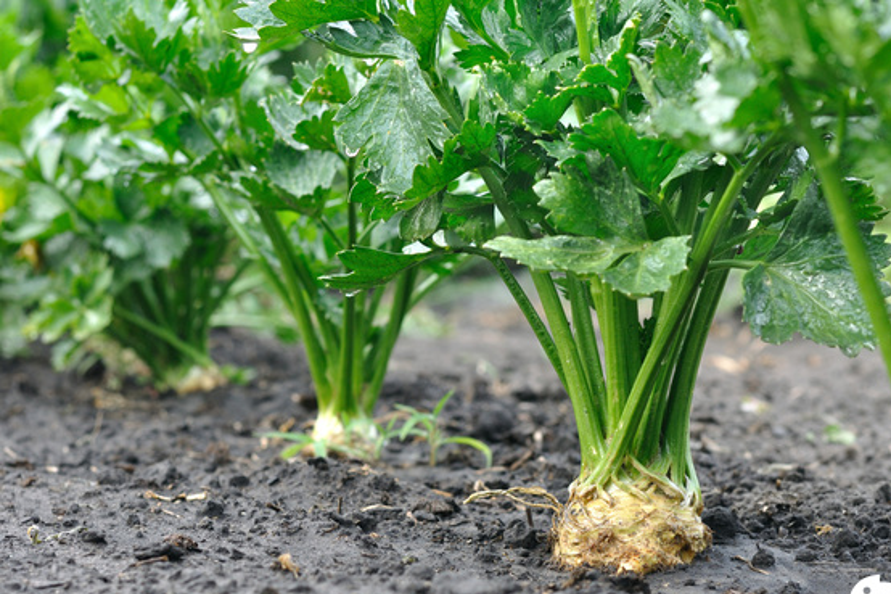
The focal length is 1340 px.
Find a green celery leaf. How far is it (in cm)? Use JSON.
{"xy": [603, 259], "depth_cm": 78.4}
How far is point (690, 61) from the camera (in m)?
0.764
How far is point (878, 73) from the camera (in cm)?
64.6
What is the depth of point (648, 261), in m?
0.778
